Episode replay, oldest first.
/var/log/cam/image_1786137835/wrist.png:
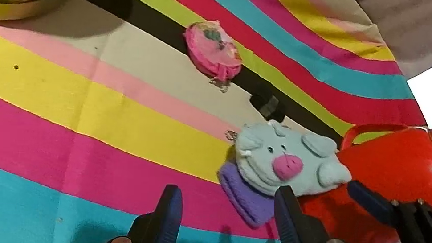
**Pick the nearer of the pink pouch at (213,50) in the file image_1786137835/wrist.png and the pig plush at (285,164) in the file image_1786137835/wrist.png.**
pig plush

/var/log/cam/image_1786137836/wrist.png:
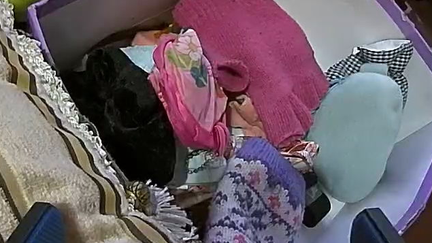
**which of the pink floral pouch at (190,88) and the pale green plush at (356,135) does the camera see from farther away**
pale green plush

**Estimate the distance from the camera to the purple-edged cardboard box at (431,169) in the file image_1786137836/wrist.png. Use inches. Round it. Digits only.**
12

